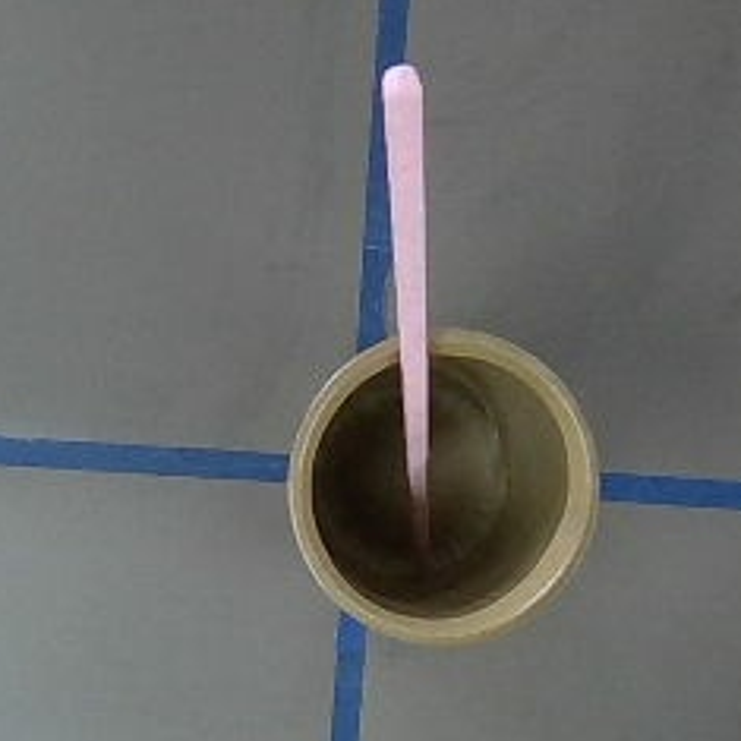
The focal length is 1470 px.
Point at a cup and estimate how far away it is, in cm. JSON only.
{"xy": [351, 487], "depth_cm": 49.8}
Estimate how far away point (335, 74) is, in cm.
49.4
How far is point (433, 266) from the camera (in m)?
0.500
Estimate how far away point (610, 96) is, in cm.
49.3
